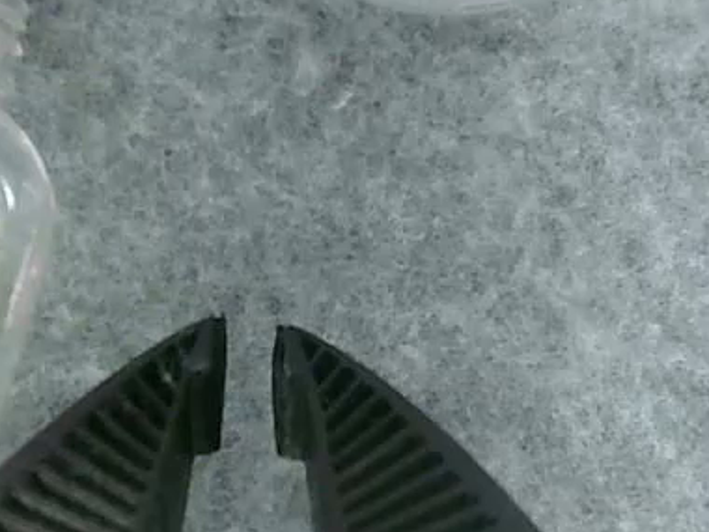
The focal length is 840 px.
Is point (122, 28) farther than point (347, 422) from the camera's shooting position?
Yes

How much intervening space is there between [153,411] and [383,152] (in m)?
0.063

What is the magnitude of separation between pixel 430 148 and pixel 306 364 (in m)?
0.050

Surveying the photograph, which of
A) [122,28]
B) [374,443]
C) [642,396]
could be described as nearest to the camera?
[374,443]

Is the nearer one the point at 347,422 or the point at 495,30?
the point at 347,422

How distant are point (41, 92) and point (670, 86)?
0.114 metres

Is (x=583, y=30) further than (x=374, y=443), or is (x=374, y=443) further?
(x=583, y=30)

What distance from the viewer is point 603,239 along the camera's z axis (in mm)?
157

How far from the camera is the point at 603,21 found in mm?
158

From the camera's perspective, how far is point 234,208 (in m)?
0.140

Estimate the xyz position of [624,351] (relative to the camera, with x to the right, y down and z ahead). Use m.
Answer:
(0.049, 0.015, 0.157)

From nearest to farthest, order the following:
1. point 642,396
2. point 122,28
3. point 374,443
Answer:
point 374,443 → point 122,28 → point 642,396

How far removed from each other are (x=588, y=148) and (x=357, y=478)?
0.281ft

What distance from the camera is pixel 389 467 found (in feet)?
0.329

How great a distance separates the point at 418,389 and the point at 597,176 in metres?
0.052

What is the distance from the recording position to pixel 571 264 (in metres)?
0.155

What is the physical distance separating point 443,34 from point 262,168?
1.62 inches

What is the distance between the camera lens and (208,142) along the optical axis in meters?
0.139

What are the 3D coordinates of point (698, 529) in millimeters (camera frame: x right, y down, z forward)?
(63, 48, 160)

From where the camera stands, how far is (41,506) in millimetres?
88

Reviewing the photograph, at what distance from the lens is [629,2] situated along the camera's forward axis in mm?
159

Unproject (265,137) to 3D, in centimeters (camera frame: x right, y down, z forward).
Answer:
(-1.5, -2.2, 14.1)

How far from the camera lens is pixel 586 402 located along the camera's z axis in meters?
0.155
